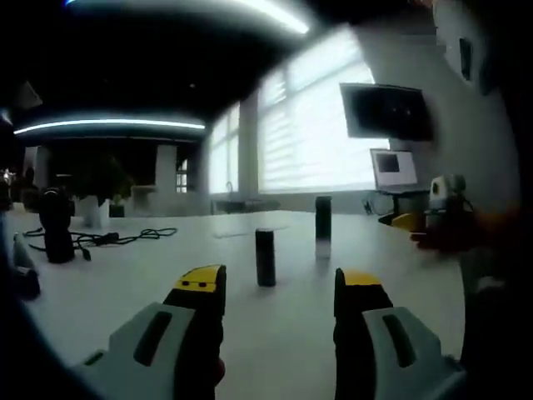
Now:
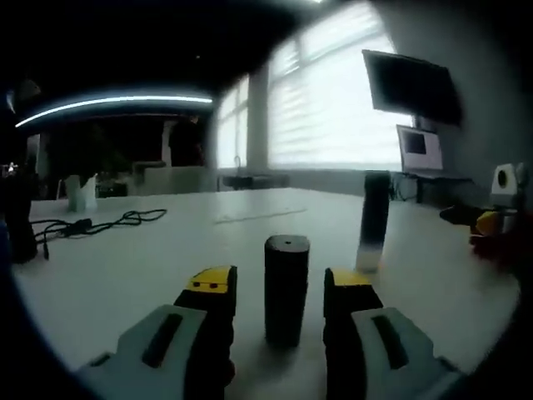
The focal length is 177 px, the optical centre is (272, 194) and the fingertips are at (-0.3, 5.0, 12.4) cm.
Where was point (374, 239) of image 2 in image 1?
[323, 238]
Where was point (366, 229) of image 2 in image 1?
[317, 233]
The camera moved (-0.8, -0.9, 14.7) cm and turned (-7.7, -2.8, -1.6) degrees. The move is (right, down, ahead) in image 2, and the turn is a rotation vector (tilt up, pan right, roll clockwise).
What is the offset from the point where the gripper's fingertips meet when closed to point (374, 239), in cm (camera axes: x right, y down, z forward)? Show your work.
Same point in image 1: (323, 238)
Lens distortion: too large to triangulate
Estimated depth ≈ 18.2 cm
Right of the camera ≈ 12.1 cm
Down from the camera ≈ 5.4 cm
From the fingertips = (right, down, depth) − fingertips = (12.1, 5.4, 18.2) − (-0.3, 5.0, 12.4) = (12.4, 0.4, 5.8) cm
Would the fingertips close on that exact spot? no
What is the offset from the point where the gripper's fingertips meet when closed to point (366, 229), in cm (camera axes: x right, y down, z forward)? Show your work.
Same point in image 1: (317, 233)
Lens distortion: too large to triangulate
Estimated depth ≈ 18.5 cm
Right of the camera ≈ 11.0 cm
Down from the camera ≈ 4.1 cm
From the fingertips = (right, down, depth) − fingertips = (11.0, 4.1, 18.5) − (-0.3, 5.0, 12.4) = (11.3, -0.9, 6.1) cm
Would the fingertips close on that exact spot? no
